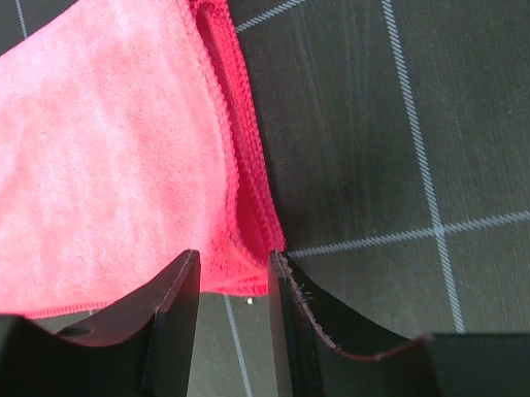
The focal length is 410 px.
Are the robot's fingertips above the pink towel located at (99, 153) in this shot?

No.

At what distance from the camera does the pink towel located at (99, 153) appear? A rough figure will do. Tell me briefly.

It's roughly 209 mm from the lens.

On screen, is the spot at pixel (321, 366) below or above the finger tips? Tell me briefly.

In the photo, the spot at pixel (321, 366) is below the finger tips.

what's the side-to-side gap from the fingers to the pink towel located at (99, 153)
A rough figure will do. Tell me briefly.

For the pink towel located at (99, 153): 70 mm left.

